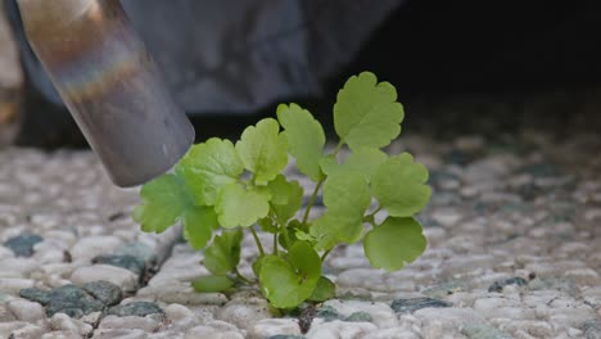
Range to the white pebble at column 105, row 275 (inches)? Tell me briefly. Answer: 19.5 in, roughly.
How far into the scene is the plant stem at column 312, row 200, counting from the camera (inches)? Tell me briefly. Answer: Looks like 18.0 in.
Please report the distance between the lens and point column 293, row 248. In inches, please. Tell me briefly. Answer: Close to 17.5 in.
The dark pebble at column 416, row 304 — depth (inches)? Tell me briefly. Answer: The dark pebble at column 416, row 304 sits about 18.1 in away.
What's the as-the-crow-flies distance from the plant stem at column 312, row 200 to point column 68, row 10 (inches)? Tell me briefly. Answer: Around 4.0 in.
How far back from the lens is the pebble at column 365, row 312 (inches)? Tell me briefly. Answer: 17.7 in from the camera.
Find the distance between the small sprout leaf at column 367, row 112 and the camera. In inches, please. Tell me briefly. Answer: About 17.7 in.
